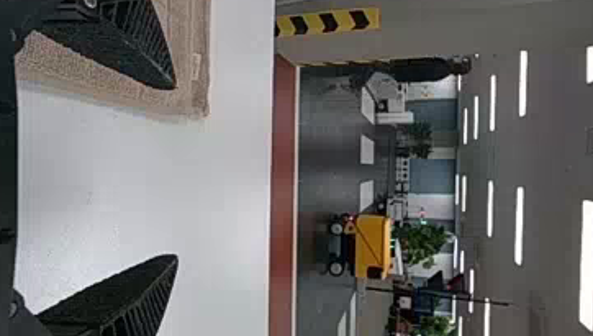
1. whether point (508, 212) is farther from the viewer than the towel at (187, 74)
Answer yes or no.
yes
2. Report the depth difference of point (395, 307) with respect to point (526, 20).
32.5 feet
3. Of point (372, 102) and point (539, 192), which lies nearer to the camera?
point (539, 192)
